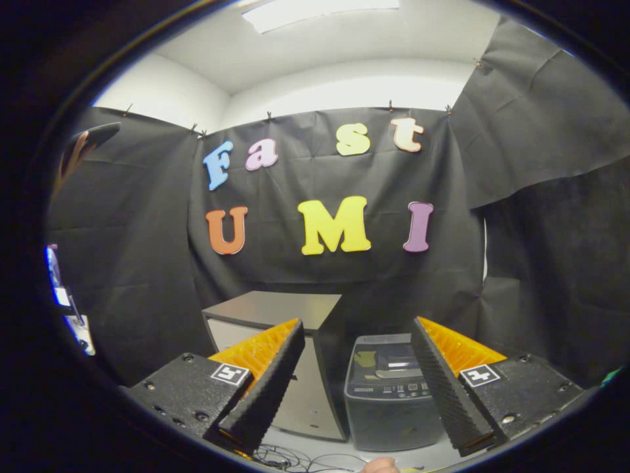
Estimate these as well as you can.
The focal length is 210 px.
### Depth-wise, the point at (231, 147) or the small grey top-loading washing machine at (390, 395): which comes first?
small grey top-loading washing machine at (390, 395)

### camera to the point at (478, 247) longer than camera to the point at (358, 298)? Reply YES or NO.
NO

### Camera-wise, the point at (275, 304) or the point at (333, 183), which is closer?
point at (275, 304)

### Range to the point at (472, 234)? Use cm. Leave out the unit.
83.7

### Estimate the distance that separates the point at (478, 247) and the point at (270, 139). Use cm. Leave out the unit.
141.9

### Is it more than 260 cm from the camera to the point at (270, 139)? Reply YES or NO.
NO

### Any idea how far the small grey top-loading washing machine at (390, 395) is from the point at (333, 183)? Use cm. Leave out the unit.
109.3

